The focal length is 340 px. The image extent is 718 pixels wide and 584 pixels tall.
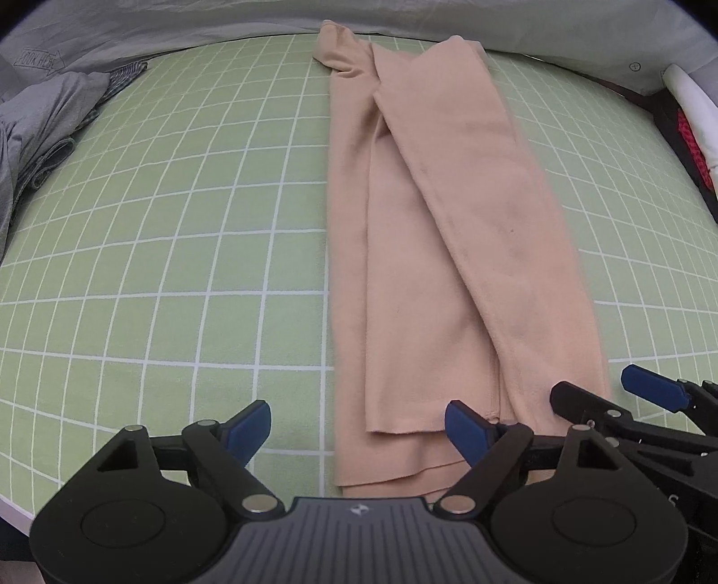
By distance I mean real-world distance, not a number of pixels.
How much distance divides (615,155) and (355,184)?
13.57 inches

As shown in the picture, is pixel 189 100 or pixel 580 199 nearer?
pixel 580 199

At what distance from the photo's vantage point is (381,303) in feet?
0.565

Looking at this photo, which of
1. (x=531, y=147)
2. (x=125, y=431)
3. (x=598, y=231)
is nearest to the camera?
(x=125, y=431)

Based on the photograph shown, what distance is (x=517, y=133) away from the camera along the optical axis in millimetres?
251

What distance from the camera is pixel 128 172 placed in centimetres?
21.8

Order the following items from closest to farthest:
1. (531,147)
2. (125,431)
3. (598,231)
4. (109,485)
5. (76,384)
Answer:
(109,485) → (125,431) → (76,384) → (598,231) → (531,147)

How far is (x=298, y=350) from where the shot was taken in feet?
0.545

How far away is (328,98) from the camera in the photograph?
0.263 m

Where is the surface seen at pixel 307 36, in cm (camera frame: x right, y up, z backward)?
(-7.5, 41.6, -34.9)

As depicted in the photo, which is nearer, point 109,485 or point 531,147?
point 109,485

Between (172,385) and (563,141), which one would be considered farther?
(563,141)

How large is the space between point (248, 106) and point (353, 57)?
14.3 centimetres

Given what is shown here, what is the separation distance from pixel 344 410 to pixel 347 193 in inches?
5.43

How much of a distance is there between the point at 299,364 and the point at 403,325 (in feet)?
0.181

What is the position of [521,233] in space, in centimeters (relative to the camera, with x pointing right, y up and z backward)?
(10.5, 5.9, -19.5)

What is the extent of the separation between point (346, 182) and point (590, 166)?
0.260m

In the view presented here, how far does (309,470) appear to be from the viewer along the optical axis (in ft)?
0.471

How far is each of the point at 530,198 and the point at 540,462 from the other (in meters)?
0.195

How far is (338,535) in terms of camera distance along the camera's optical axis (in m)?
0.051

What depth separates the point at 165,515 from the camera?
0.049 metres

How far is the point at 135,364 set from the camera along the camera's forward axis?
15.6cm

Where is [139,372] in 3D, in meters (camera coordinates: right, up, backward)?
(-0.121, -0.027, -0.155)
